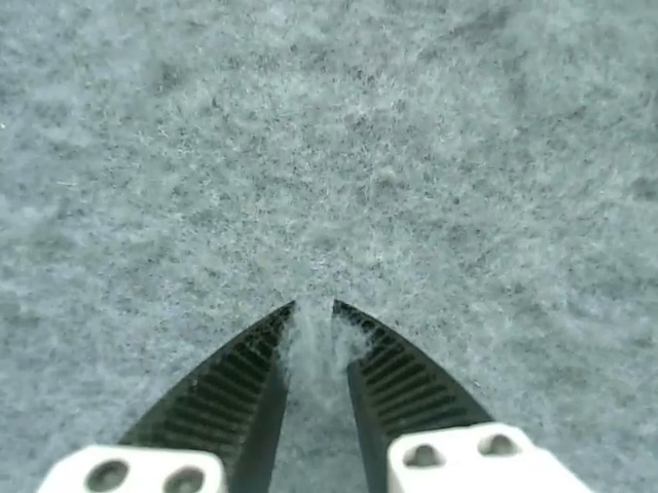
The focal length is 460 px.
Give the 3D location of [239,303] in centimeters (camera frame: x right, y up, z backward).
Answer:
(-2.6, -1.7, -13.2)

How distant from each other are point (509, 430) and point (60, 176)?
0.131m

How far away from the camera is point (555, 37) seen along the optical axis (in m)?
0.137

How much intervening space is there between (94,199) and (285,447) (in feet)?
0.291

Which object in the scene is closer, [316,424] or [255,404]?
[255,404]

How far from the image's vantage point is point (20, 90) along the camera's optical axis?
0.136 meters

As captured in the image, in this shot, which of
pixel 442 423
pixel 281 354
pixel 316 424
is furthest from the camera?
pixel 316 424

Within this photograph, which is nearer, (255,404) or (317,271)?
(255,404)

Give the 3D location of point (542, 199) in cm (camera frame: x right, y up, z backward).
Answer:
(6.2, 1.3, -13.4)

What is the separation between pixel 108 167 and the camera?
13.4cm

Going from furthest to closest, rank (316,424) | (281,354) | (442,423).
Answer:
(316,424) > (281,354) > (442,423)

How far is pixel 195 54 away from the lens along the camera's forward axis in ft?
0.448

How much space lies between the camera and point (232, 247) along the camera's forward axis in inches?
5.25

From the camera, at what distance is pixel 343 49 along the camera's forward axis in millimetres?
137

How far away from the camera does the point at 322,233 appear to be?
134 millimetres

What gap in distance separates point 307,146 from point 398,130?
0.027 metres

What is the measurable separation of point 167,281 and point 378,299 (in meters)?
0.061

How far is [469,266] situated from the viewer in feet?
0.437

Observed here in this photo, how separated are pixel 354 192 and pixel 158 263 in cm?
6.0

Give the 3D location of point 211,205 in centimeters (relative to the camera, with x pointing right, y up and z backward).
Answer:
(-3.4, 1.1, -13.4)

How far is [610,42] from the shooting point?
0.450ft

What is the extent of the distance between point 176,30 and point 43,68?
0.040 metres

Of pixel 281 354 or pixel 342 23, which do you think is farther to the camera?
pixel 342 23
